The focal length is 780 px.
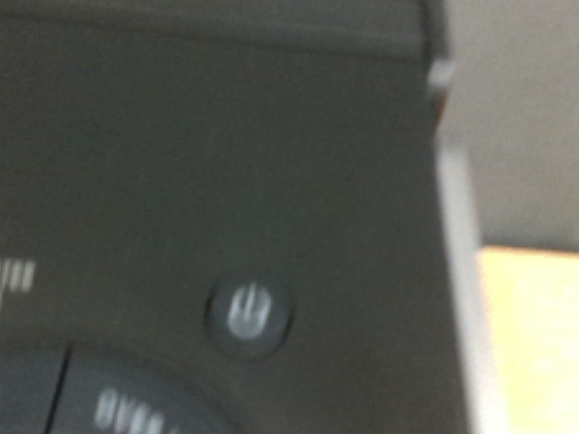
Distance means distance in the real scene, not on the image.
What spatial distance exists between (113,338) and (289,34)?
0.076 metres

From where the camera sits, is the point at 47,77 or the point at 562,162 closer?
the point at 47,77

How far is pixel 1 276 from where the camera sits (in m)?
0.110

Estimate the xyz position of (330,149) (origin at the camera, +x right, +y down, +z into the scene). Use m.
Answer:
(0.007, -0.012, 0.135)

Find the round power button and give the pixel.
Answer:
[251, 315]

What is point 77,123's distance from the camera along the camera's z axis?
0.432 ft

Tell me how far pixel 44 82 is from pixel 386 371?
78 mm

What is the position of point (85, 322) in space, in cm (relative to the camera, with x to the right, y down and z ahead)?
(-2.8, 1.5, 10.6)

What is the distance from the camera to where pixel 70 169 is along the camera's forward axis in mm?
125

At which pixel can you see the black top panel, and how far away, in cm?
[146, 208], 12.1 cm

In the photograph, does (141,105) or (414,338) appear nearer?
(414,338)

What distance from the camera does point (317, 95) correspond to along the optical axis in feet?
0.471

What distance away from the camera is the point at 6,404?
97mm

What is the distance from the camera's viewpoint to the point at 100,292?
110 millimetres

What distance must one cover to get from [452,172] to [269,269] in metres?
0.040

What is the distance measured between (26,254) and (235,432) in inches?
1.61

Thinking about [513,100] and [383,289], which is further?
[513,100]

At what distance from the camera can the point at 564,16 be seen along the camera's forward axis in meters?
0.453

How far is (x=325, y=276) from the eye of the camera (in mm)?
117
